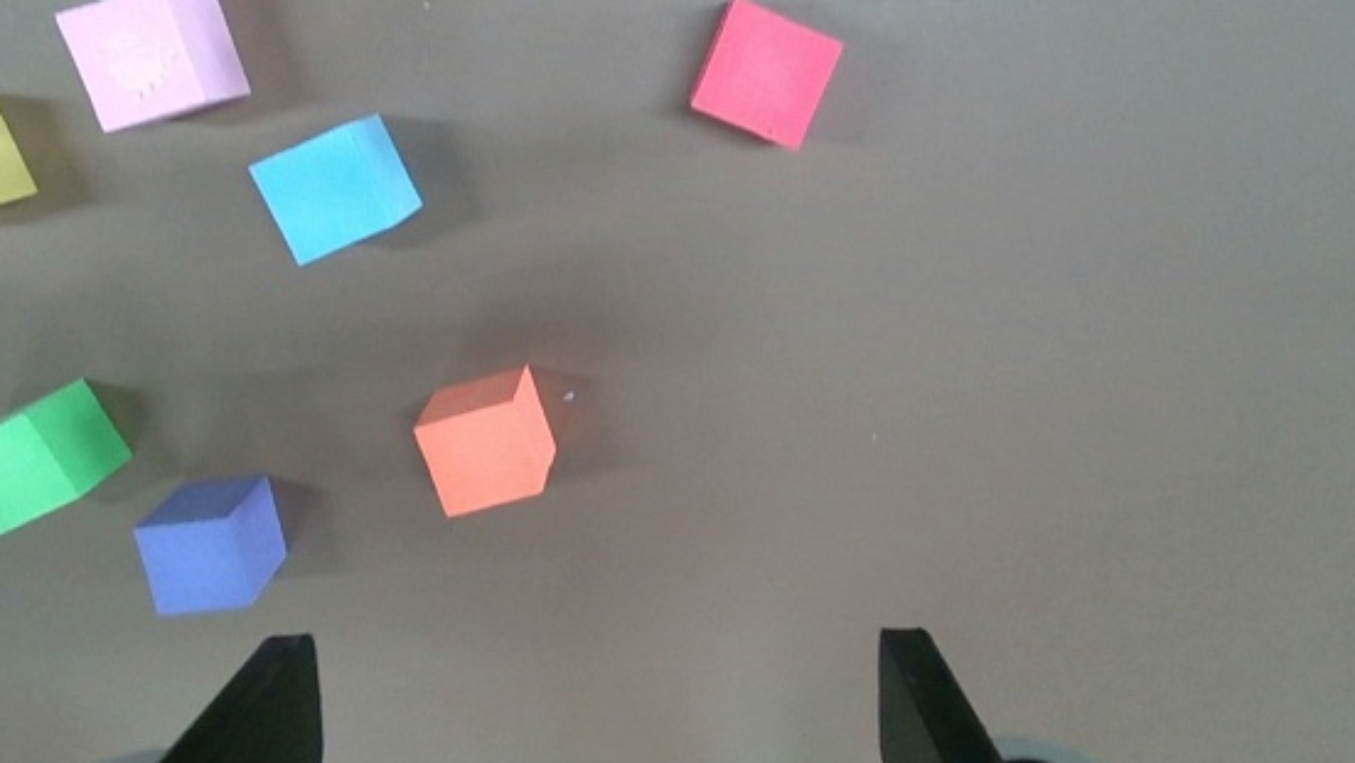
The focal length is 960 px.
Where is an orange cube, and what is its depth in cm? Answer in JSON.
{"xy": [485, 434], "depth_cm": 54.7}
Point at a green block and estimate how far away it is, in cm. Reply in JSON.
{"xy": [57, 446], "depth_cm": 55.5}
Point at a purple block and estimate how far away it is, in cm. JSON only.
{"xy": [210, 545], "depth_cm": 56.8}
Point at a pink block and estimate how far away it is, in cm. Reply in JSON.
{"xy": [156, 57], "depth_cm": 49.2}
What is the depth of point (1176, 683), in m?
0.66
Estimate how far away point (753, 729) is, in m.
0.67
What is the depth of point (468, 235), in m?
0.58
